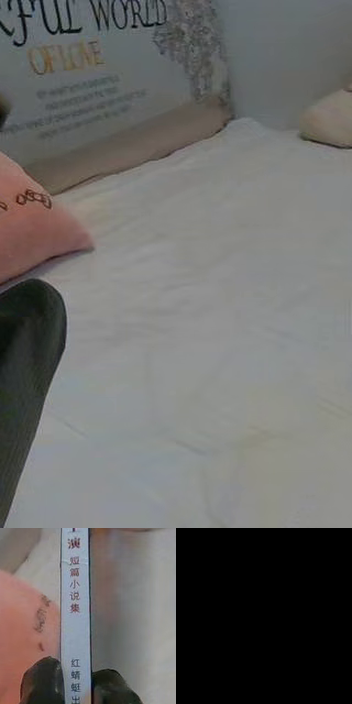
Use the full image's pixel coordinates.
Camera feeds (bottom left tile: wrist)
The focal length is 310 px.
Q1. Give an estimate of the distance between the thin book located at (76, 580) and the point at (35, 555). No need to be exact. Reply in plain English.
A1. As the crow flies, the thin book located at (76, 580) to the point at (35, 555) is 79 cm.

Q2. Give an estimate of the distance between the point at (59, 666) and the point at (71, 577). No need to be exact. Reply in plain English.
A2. As the crow flies, the point at (59, 666) to the point at (71, 577) is 3 cm.

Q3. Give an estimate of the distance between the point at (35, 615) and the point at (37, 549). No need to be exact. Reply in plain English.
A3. As the crow flies, the point at (35, 615) to the point at (37, 549) is 60 cm.

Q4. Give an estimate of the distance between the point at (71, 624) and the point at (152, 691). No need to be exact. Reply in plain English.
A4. As the crow flies, the point at (71, 624) to the point at (152, 691) is 29 cm.

